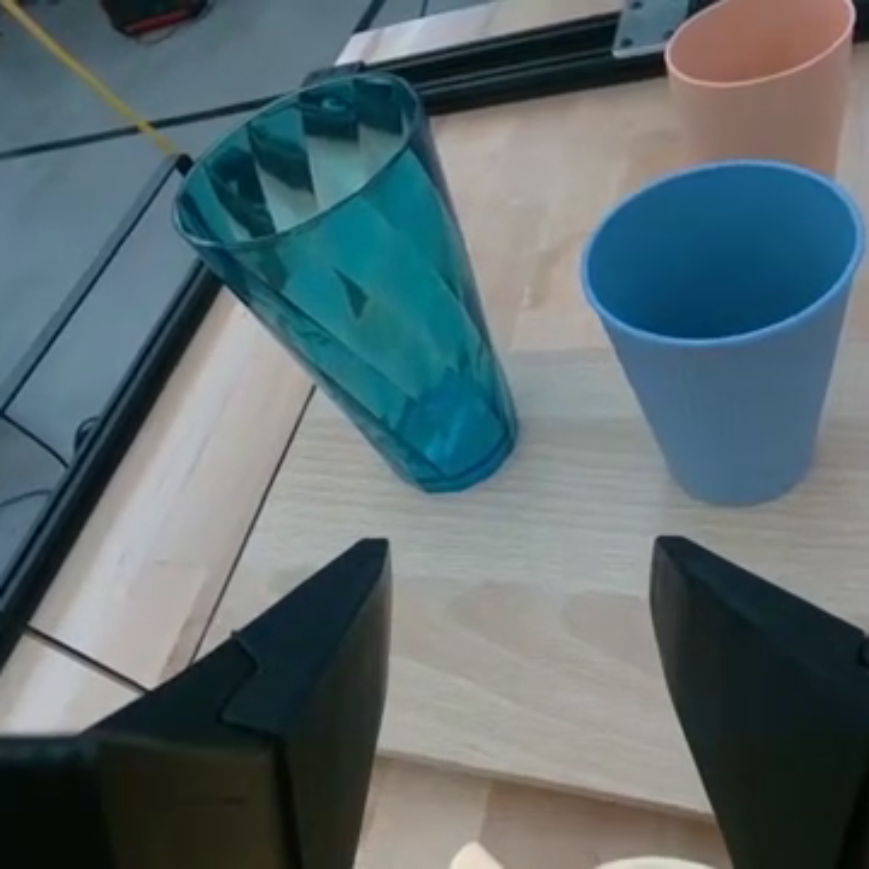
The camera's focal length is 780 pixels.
offset from gripper axis to the orange cup at column 761, row 49: 0.134 metres to the right and 0.105 metres up.
jaw tip to the teal tumbler at column 346, row 269 distance: 0.158 metres.
depth at the orange cup at column 761, row 49: 0.364 metres.
